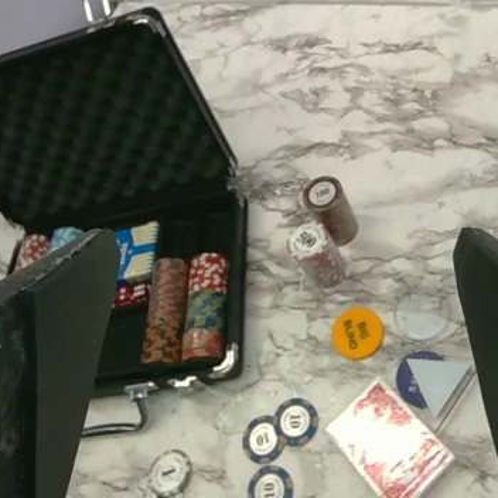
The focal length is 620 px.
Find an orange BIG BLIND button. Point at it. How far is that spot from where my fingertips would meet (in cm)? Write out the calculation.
Where the fingertips would meet: at (288, 240), depth ≈ 14.9 cm
Orange BIG BLIND button: at (358, 331), depth ≈ 56.7 cm
Forward = object depth - fingertip depth = 56.7 - 14.9 = 41.8 cm
Right of the fingertips ≈ 5.0 cm
Down from the fingertips ≈ 13.7 cm
Straight-line distance = √(forward² + right² + down²) = √(41.8² + 5.0² + 13.7²) = 44.3 cm
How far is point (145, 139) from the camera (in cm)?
66.0
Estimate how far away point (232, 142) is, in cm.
76.8
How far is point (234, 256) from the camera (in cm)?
62.8
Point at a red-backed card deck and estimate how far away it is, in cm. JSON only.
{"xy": [396, 454], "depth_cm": 49.9}
